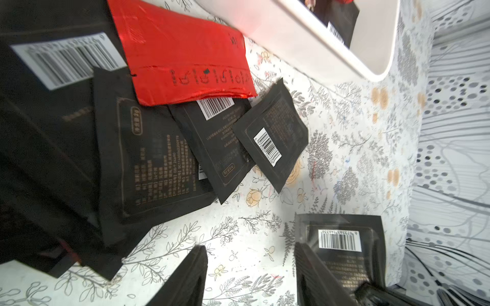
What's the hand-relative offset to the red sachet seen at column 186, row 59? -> left by 38 millimetres, up by 89 millimetres and forward by 59 millimetres
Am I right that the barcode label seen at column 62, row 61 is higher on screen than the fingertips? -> yes
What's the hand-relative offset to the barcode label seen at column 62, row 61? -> left by 79 millimetres, up by 88 millimetres and forward by 20 millimetres
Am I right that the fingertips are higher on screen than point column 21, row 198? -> no
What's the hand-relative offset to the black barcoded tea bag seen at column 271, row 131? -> right by 24 millimetres, up by 29 millimetres and forward by 102 millimetres
